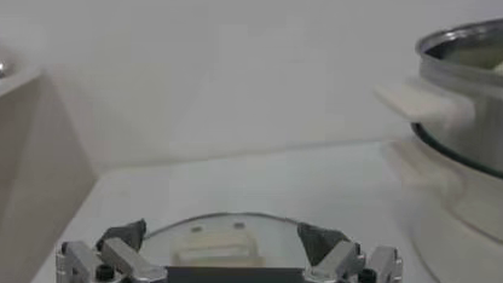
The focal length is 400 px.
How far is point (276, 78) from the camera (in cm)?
66.0
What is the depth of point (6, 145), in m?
0.74
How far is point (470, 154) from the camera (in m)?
0.30
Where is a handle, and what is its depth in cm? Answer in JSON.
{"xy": [429, 104], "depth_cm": 30.0}
